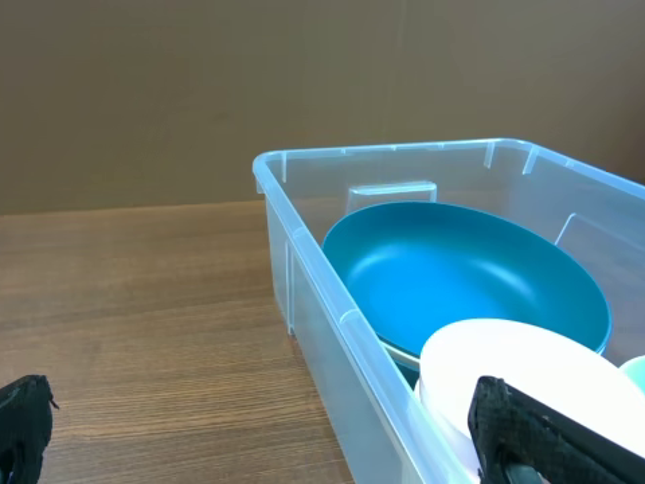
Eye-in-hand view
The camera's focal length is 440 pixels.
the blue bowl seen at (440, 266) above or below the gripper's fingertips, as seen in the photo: above
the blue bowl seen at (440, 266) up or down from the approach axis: down
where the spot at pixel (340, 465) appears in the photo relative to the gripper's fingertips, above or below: below
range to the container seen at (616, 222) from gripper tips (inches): 14
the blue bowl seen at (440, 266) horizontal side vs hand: right
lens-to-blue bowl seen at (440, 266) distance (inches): 16
